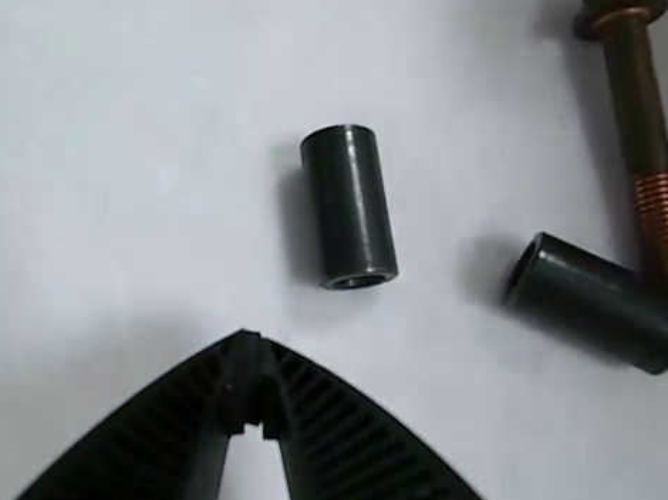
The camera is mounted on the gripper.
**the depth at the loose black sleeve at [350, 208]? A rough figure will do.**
Its depth is about 0.15 m.

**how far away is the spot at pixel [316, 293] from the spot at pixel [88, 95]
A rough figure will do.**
About 0.08 m, straight-line.

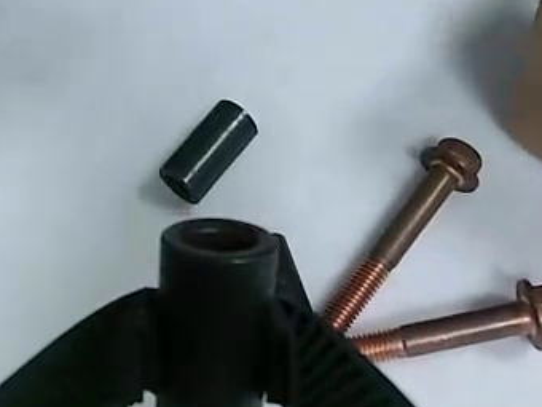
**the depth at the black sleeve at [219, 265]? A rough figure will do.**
Its depth is about 0.12 m.

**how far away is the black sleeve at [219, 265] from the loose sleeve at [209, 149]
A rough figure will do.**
About 0.13 m, straight-line.

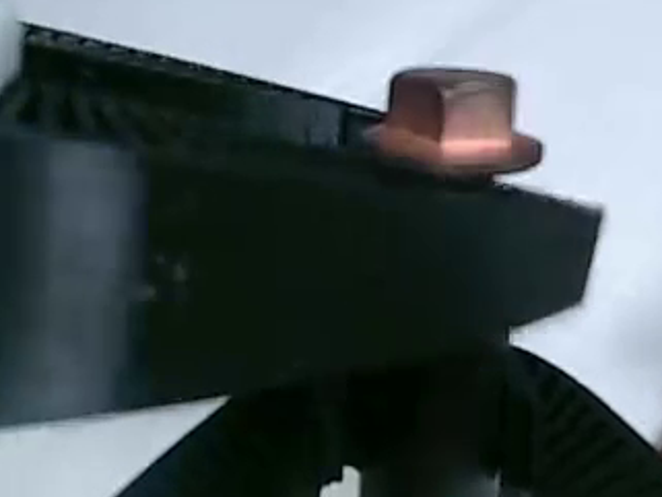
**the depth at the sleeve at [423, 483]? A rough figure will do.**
Its depth is about 0.13 m.

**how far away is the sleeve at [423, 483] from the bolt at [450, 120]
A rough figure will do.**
About 0.05 m, straight-line.

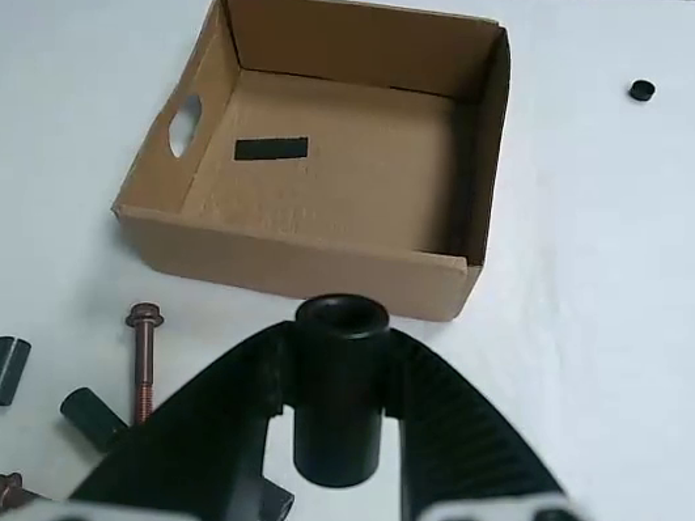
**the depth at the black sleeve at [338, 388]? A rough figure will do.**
Its depth is about 0.13 m.

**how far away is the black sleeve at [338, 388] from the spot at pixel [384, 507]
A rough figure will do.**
About 0.19 m, straight-line.

